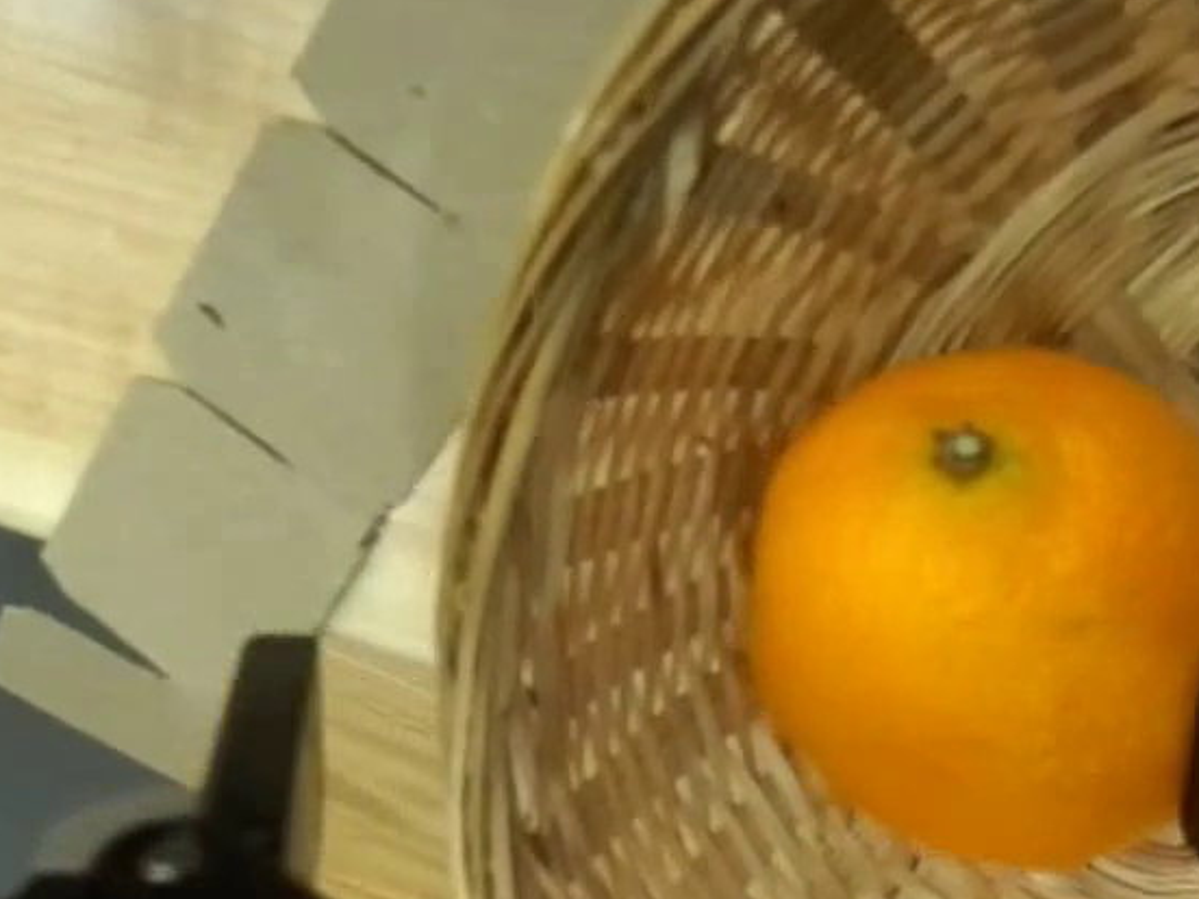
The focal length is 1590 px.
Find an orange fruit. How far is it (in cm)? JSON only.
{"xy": [1011, 559], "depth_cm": 16.3}
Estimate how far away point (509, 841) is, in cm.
18.5
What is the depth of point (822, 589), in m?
0.174
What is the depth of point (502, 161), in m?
0.213
